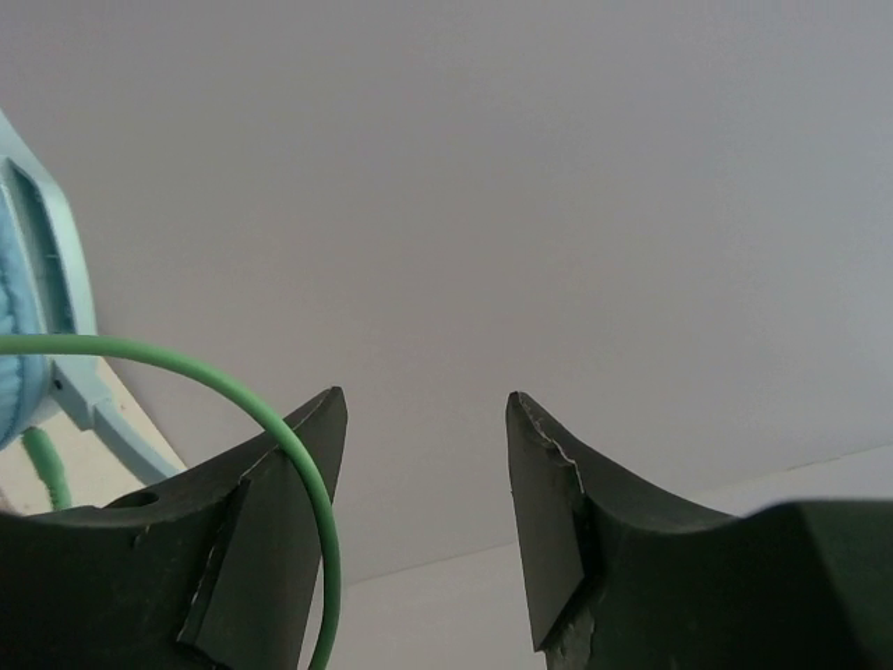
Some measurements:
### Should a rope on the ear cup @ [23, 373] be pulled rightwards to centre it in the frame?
Yes.

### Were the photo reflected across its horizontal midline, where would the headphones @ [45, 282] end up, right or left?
Left.

